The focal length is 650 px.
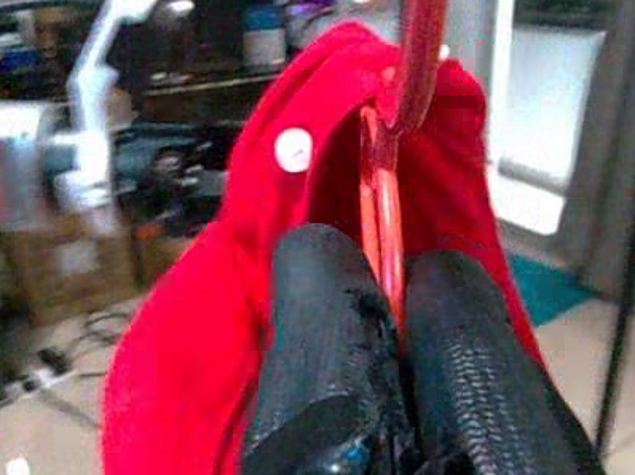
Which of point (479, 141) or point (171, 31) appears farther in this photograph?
point (171, 31)

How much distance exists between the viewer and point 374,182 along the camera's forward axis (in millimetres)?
103

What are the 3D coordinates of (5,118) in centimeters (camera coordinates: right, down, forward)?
(-15.4, -5.9, 32.0)

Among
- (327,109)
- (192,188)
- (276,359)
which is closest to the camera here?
(276,359)

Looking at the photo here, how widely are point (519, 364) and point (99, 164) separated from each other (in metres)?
0.284

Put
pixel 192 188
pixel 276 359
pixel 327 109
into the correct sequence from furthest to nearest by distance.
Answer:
1. pixel 192 188
2. pixel 327 109
3. pixel 276 359

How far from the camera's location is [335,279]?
7.4 cm

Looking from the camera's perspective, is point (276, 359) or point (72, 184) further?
point (72, 184)

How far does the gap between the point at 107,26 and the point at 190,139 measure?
0.066 meters

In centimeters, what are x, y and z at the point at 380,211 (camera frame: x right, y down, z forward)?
(0.9, -0.4, 9.8)

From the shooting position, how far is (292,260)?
81 mm

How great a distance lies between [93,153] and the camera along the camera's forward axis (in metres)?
0.316

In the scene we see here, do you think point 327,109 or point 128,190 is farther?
point 128,190

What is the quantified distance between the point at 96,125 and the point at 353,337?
283 millimetres

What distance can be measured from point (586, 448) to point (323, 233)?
0.133 ft

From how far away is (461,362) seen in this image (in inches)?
2.55

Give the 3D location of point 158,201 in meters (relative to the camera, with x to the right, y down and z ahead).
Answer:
(-0.077, -0.018, 0.315)

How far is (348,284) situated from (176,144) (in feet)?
0.857

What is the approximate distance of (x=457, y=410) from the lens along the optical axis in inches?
2.39

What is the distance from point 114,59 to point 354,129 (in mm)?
234

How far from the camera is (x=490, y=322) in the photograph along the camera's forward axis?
0.231ft

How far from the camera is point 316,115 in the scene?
12.2cm

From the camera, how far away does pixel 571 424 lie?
6.2 centimetres
